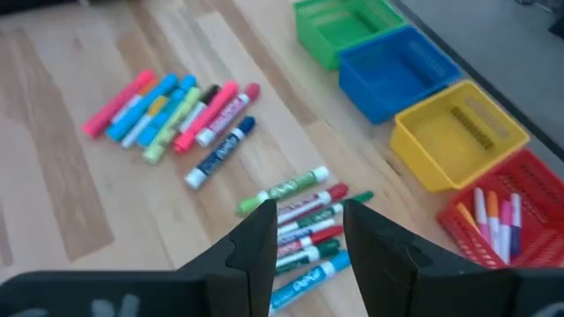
Which side would I find the yellow-capped marker seen at (161, 141) on relative to my fingers, left or right?
Left.
Which side would I find the blue marker seen at (206, 167) on relative to my fingers, left or right?
Left.
After a 500mm push forward along its pointing axis, is the end effector still shy of the blue marker seen at (206, 167)? Reply YES or NO.
NO.
Robot, how far forward along the gripper's pointing direction is the yellow-capped marker seen at (161, 141) from your fingertips? No need to be exact.
Roughly 238mm.
